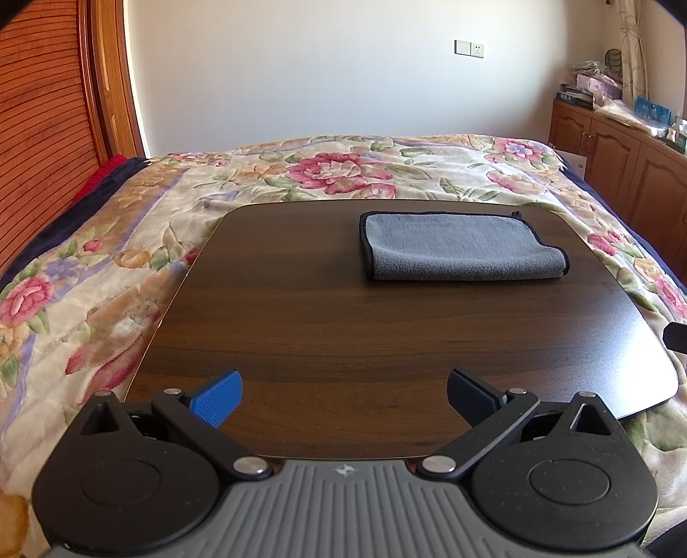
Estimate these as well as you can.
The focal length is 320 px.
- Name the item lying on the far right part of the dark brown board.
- A folded grey cloth
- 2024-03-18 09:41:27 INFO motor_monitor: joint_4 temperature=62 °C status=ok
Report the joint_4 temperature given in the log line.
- 62 °C
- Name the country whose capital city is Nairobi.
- Kenya
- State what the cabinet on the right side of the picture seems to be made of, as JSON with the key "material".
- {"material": "wood"}
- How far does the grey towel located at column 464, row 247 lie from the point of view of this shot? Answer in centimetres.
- 42.4 cm
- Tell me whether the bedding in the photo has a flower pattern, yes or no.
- Yes, it does
